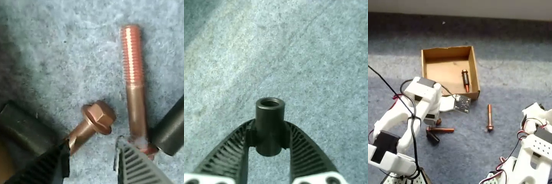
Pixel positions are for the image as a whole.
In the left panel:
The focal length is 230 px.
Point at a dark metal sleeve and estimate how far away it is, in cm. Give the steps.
Position in the image: (21, 129)
Edge pixels: (0, 112), (51, 148)
Span in the image = √((51 − 0)² + (148 − 112)²) = 62 px
Actual span ≈ 3.2 cm
Depth = focal length × actual span ÷ span in the image = 230 × 3.2 ÷ 62 = 11.9 cm
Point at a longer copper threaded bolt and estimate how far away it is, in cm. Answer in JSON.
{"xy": [133, 81], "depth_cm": 11.5}
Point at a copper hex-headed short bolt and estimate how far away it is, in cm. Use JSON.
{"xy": [95, 119], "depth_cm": 11.7}
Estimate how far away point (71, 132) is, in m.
0.131
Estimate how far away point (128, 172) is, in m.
0.101
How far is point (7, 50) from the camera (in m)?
0.116
